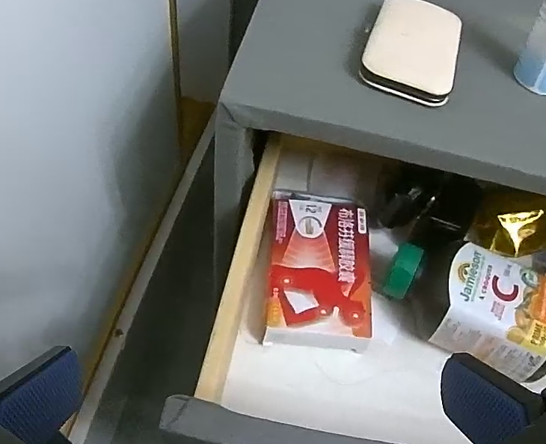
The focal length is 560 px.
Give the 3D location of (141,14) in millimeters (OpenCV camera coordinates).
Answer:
(-122, -193, 494)

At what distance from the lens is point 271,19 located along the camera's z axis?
0.383 metres

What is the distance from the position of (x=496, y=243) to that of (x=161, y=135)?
396mm

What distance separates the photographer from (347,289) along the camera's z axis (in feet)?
1.286

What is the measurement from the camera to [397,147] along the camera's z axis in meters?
0.323

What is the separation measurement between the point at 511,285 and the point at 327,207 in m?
0.148

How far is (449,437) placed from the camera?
35.5 centimetres

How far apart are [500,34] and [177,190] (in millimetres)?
482

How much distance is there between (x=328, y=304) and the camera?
384 mm

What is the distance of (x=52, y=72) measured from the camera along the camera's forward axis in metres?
0.371

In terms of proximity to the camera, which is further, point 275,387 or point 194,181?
point 194,181

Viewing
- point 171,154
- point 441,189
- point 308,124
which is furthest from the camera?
point 171,154

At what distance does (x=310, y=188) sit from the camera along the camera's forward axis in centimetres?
44.6

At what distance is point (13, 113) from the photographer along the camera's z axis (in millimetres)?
335

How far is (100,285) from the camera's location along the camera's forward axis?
0.574 m

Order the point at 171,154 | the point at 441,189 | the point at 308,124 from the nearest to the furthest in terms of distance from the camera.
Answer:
the point at 308,124, the point at 441,189, the point at 171,154

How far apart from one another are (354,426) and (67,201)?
0.943 feet

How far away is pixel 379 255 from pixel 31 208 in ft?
0.860

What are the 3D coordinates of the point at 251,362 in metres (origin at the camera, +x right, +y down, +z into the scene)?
(-0.014, 0.094, 0.372)

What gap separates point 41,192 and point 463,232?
31.9cm

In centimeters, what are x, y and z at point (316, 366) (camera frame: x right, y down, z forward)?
(2.9, 9.8, 37.6)

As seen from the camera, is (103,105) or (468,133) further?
(103,105)

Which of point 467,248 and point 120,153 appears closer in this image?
point 467,248
